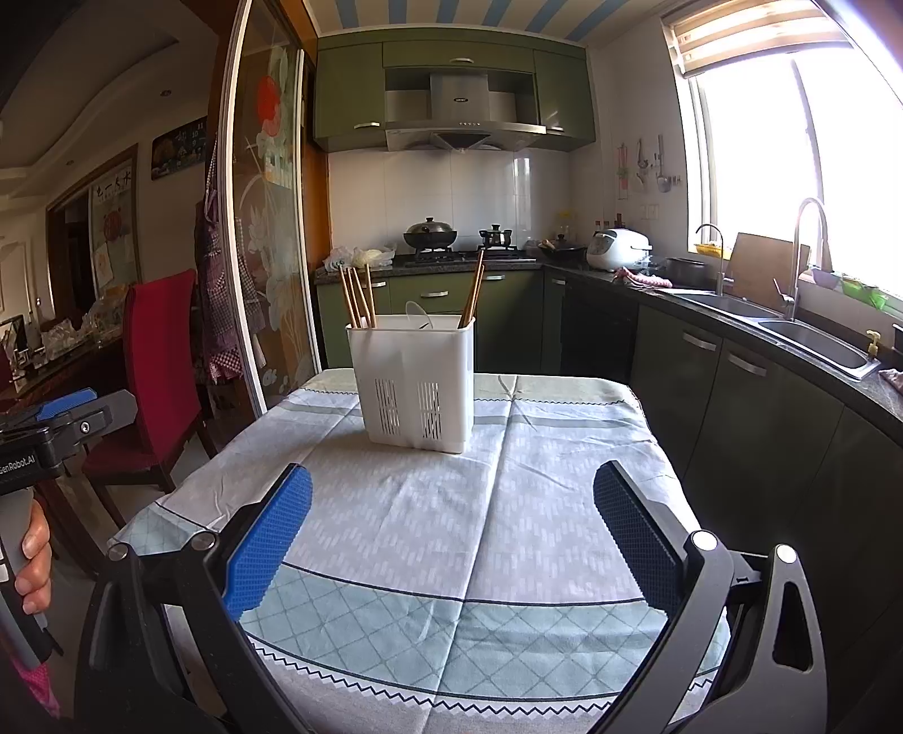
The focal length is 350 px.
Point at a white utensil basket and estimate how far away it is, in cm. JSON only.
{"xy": [415, 375], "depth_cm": 38.3}
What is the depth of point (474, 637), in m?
0.20
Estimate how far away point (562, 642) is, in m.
0.18
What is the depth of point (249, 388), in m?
0.97
